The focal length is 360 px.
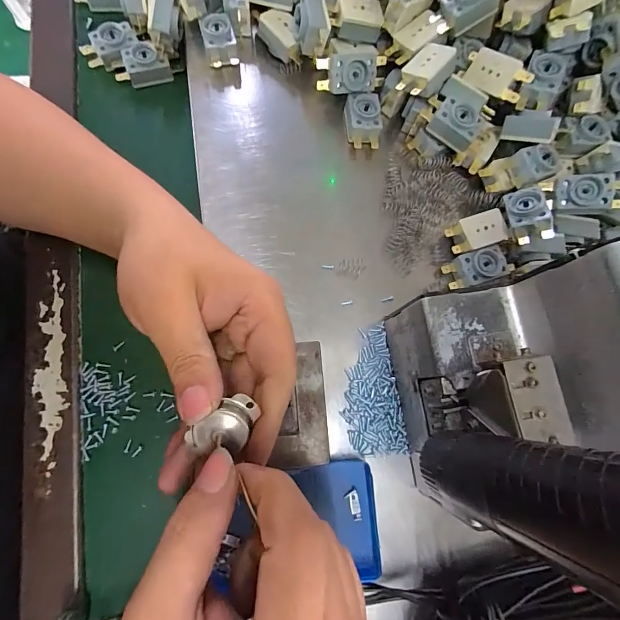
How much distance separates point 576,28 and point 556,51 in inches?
0.65

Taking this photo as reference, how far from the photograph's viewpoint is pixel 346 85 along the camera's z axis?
0.298 metres

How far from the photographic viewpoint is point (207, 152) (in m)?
0.296

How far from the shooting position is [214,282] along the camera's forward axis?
16.6 cm

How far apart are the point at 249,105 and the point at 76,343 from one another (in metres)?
0.241

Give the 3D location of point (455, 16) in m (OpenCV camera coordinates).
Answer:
(0.114, -0.231, 0.282)

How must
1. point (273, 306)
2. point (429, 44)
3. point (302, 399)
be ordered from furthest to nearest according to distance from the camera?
1. point (429, 44)
2. point (302, 399)
3. point (273, 306)

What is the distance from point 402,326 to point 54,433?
10.08 inches

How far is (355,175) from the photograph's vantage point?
0.309m

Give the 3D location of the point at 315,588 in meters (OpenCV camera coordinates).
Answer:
(0.002, 0.086, 0.111)

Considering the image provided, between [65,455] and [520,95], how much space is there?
43.5cm

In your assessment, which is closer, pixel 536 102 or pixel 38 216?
pixel 38 216

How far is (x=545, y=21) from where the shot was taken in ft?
0.914

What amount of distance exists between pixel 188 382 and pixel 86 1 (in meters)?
0.404

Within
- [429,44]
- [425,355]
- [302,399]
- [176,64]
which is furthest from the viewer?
[176,64]

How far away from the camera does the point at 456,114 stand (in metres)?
0.281

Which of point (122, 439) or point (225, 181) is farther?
point (225, 181)

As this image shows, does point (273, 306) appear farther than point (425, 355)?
No

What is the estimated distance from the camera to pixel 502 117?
0.295 metres

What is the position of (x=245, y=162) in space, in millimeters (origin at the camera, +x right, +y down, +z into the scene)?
(-54, -123, 299)

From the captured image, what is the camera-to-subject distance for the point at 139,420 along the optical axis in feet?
0.872

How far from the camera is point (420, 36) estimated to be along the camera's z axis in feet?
0.967

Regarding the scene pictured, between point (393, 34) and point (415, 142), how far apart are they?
88 millimetres
